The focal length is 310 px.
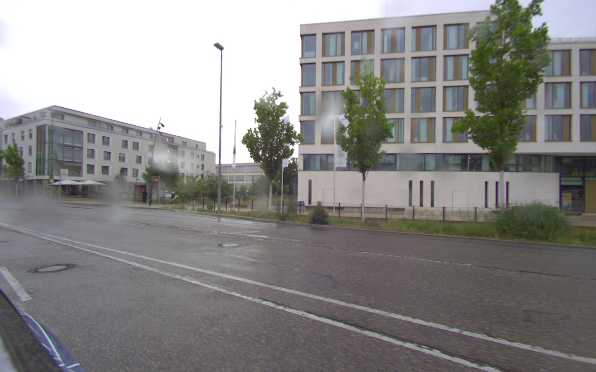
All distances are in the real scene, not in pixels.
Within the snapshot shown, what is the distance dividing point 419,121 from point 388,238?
27867mm

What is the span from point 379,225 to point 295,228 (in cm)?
333

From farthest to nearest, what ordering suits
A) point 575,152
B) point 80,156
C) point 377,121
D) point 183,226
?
1. point 80,156
2. point 575,152
3. point 183,226
4. point 377,121

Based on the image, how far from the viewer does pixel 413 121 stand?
111 feet

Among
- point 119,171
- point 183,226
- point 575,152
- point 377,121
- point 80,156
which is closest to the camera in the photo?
point 377,121

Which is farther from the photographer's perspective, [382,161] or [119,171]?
[119,171]

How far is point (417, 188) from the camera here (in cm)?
3356

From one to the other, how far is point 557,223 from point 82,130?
7141cm

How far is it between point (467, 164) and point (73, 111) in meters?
67.7

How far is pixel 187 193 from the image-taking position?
38935 millimetres

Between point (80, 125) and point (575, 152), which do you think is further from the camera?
point (80, 125)

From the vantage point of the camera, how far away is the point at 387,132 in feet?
40.8

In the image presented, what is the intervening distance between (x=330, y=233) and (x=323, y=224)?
1660mm

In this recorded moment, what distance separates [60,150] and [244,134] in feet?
199

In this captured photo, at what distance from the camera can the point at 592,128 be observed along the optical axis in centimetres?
3326

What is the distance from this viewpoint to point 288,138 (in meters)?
16.3

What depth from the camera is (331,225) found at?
1222 centimetres

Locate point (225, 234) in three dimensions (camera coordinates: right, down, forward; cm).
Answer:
(-234, 166, 1069)

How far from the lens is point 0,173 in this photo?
185 ft

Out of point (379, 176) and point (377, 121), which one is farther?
point (379, 176)

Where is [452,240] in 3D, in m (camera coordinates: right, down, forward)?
(4.61, 1.55, 8.99)

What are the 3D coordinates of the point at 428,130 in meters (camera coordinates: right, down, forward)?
(14.66, -5.75, 33.49)

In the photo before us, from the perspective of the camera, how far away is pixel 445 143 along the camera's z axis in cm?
3294
